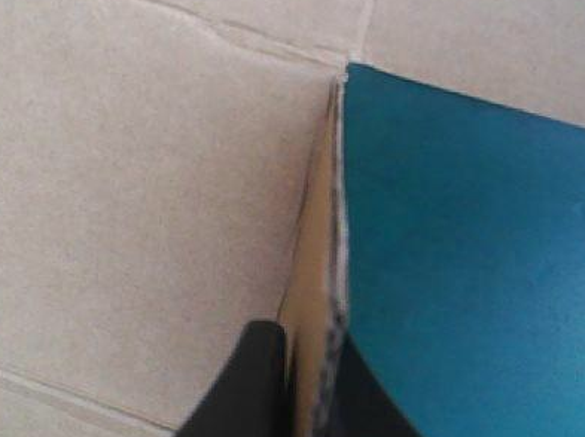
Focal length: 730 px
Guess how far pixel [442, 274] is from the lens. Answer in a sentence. The camera sees pixel [442, 274] at a depth of 149 mm.
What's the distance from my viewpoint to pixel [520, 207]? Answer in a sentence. The photo places pixel [520, 207] at a depth of 141 mm.
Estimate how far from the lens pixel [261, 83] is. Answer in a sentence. From the lens, pixel [261, 83] is about 144 mm away.
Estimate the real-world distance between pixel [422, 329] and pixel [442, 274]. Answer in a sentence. Measured point to point, pixel [422, 329] and pixel [442, 274] are 13 mm apart.
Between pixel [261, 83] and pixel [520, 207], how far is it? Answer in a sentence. From pixel [520, 207] to pixel [261, 83] it is 55 mm.
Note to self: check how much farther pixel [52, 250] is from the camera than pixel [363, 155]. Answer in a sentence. Pixel [52, 250] is farther from the camera than pixel [363, 155] by 25 mm.
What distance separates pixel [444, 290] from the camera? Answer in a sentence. Pixel [444, 290] sits 150 mm from the camera.
